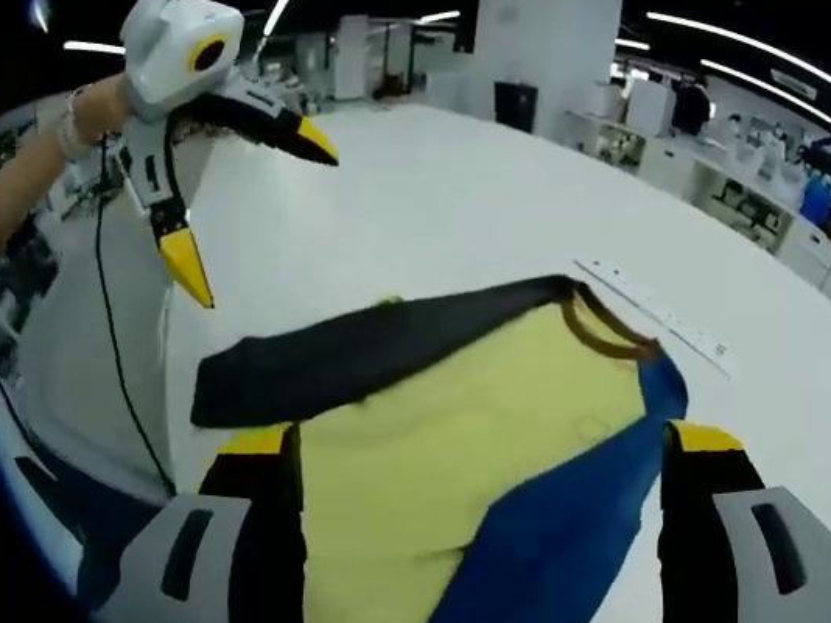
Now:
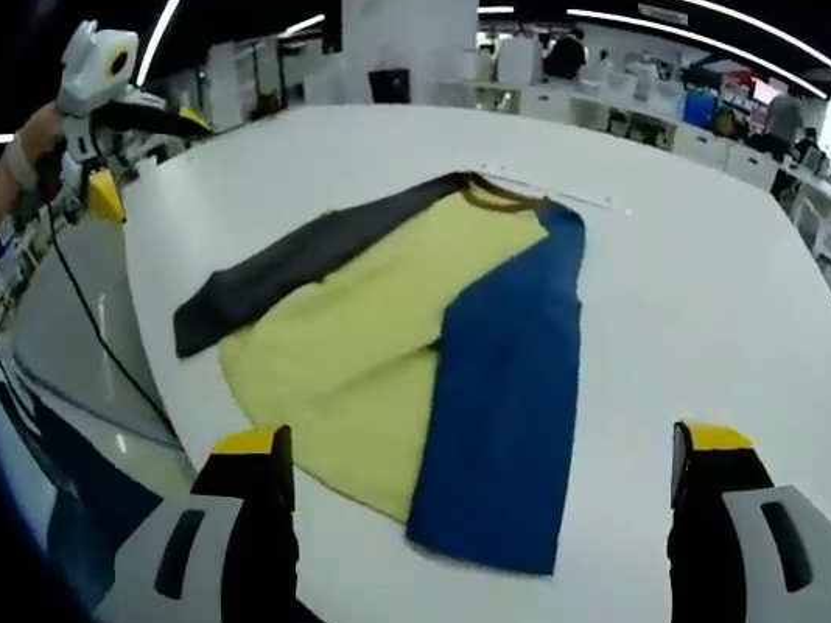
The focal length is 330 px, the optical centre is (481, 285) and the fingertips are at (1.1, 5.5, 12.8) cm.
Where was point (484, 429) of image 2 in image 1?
out of view
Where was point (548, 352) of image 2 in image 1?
[579, 582]
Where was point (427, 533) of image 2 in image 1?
out of view
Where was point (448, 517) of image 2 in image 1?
out of view
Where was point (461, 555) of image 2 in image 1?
out of view
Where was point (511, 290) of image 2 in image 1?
[570, 503]
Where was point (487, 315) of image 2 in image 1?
[534, 528]
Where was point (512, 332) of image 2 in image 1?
[553, 554]
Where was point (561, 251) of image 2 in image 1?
[647, 444]
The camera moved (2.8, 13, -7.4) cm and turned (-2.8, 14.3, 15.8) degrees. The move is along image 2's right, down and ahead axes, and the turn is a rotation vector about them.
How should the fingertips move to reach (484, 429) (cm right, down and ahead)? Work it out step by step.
Same point in image 1: out of view, so can't triangulate
Depth ≈ 20.4 cm
Right of the camera ≈ 0.2 cm
Down from the camera ≈ 9.5 cm
From the fingertips = (right, down, depth) − fingertips = (0.2, 9.5, 20.4) − (1.1, 5.5, 12.8) = (-0.9, 4.0, 7.6) cm
Between the fingers? no
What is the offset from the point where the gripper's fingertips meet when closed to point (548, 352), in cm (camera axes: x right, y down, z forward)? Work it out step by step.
Same point in image 1: (579, 582)
Lens distortion: too large to triangulate
Depth ≈ 25.3 cm
Right of the camera ≈ 5.3 cm
Down from the camera ≈ 5.3 cm
From the fingertips = (right, down, depth) − fingertips = (5.3, 5.3, 25.3) − (1.1, 5.5, 12.8) = (4.2, -0.2, 12.5) cm
Between the fingers? no
